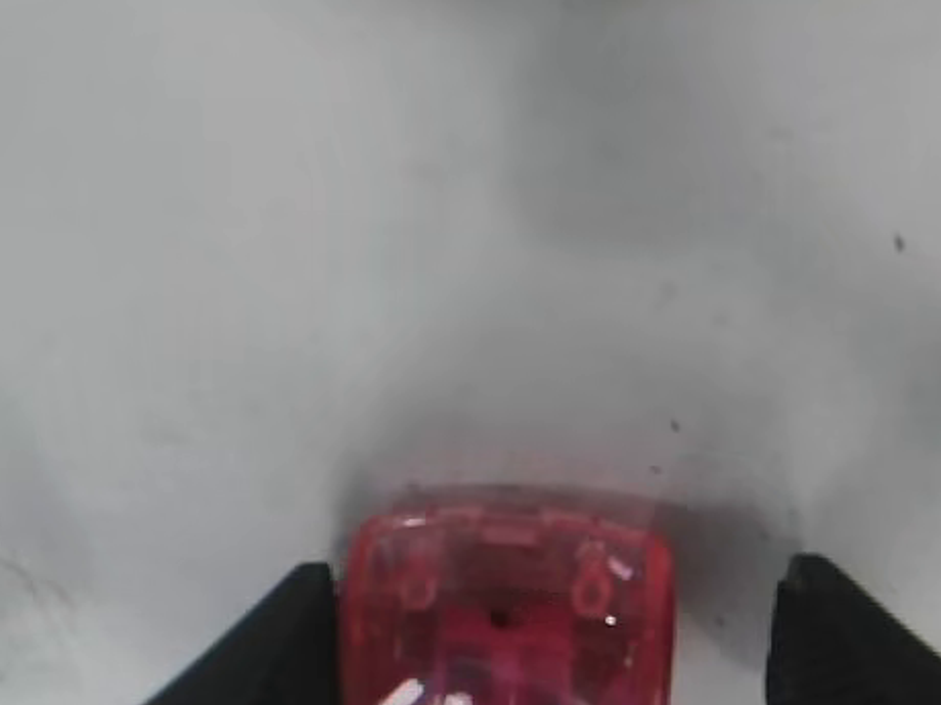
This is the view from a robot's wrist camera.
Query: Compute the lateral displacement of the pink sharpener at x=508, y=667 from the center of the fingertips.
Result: The left/right gap between the gripper fingers and the pink sharpener at x=508, y=667 measures 0.5 centimeters to the left.
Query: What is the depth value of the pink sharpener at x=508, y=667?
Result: The camera is separated from the pink sharpener at x=508, y=667 by 10.9 centimeters.
